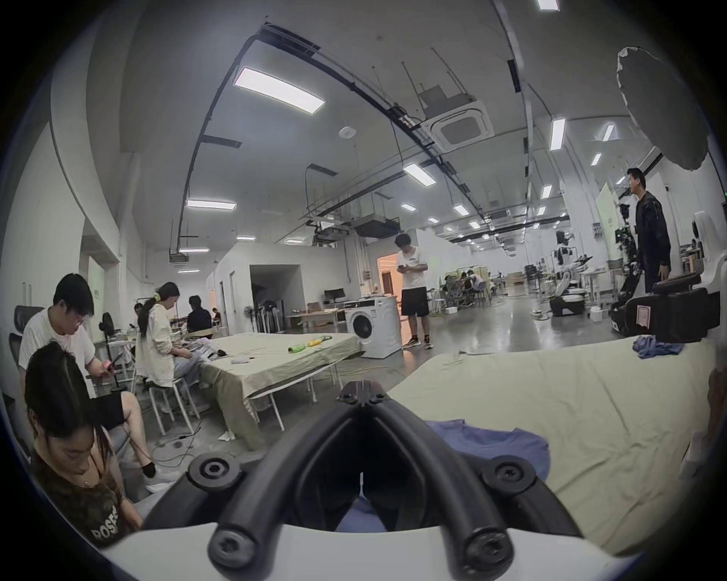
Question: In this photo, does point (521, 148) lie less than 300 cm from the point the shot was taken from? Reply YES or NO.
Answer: NO

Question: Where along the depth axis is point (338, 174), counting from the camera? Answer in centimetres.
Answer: About 673.0 cm

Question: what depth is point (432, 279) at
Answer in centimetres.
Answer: About 747.4 cm

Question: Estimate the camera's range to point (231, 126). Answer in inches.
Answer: About 137.6 in

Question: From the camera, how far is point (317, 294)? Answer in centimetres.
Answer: About 775.5 cm

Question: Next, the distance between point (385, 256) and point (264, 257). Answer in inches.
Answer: About 175.7 in

